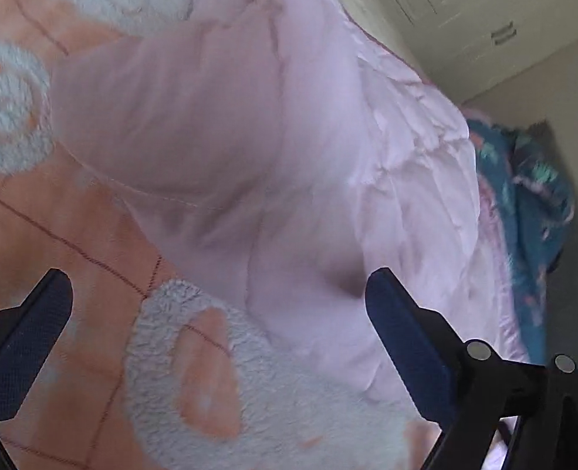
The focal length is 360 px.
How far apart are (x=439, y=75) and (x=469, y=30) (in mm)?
467

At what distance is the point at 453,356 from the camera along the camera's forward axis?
0.246 ft

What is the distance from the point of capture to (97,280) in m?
0.130

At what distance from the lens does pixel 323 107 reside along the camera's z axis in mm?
124

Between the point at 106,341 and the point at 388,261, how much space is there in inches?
4.64

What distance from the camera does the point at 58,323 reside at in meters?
0.088

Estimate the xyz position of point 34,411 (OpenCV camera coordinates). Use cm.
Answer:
(-8.5, 6.9, 9.5)

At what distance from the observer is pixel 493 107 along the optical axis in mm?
2468

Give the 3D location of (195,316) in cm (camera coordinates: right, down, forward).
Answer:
(-4.3, 4.0, 16.7)

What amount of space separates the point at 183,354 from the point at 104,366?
0.040 meters

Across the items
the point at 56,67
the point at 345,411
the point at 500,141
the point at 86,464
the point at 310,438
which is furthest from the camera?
the point at 500,141

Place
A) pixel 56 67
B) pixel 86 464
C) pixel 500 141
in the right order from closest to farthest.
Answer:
1. pixel 86 464
2. pixel 56 67
3. pixel 500 141

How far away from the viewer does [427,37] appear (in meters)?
2.276

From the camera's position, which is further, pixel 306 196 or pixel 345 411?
pixel 345 411

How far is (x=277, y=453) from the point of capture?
18.3cm

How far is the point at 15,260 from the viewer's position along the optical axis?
10.2cm

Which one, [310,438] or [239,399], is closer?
[239,399]

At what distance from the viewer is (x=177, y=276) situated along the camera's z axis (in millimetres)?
163

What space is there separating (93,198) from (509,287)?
1.065 metres

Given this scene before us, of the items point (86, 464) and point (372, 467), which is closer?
point (86, 464)

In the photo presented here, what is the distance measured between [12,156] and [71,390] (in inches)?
3.68

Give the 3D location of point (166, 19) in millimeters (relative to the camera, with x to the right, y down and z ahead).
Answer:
(-77, -142, 199)

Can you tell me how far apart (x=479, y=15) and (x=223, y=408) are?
2893mm
